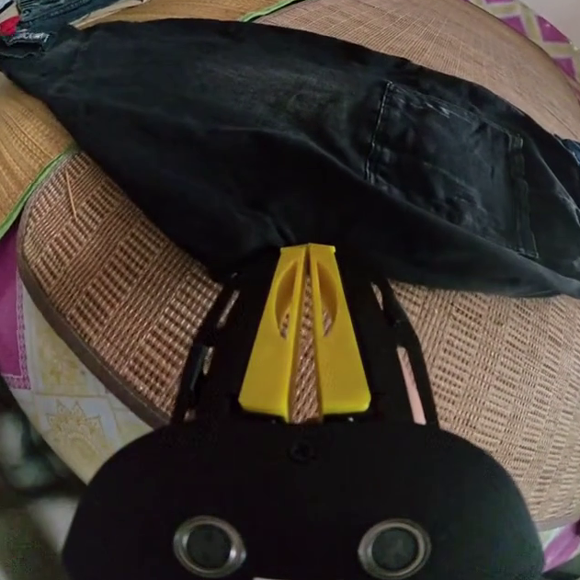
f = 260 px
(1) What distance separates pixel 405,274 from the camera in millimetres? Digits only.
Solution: 181
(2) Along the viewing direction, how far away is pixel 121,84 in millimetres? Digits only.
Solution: 216
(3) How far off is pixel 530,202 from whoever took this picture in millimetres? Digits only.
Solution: 196
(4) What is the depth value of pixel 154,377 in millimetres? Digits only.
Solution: 170
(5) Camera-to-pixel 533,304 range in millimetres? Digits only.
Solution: 189
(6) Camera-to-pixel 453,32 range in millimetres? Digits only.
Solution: 366
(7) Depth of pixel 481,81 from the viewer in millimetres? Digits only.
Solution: 296
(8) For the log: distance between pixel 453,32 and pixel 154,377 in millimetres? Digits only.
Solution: 897
